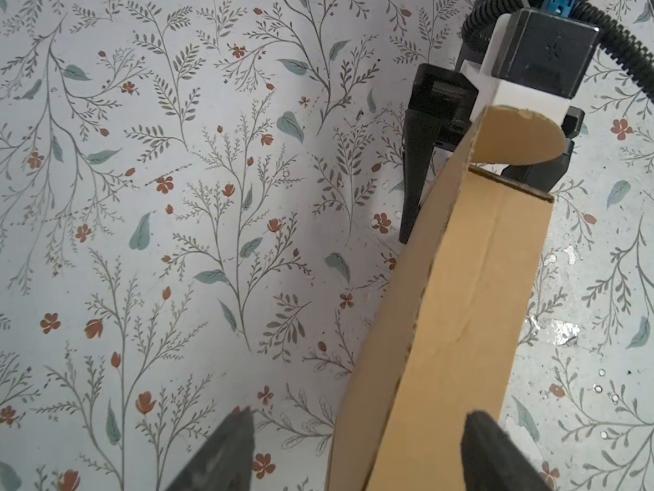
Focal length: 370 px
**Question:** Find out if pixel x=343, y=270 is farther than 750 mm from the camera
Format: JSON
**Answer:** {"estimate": false}

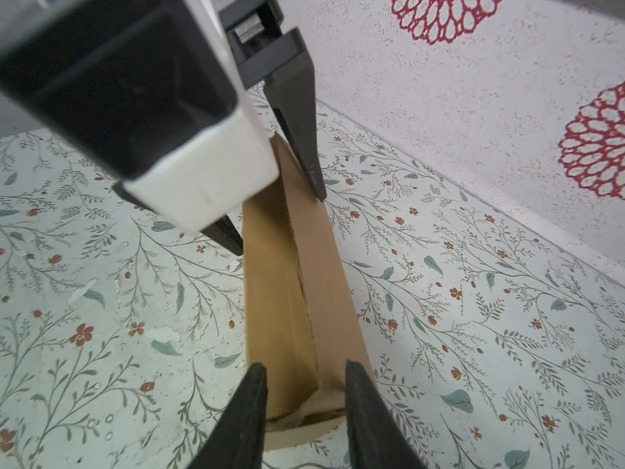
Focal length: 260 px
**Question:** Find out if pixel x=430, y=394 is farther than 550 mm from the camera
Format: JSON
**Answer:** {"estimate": false}

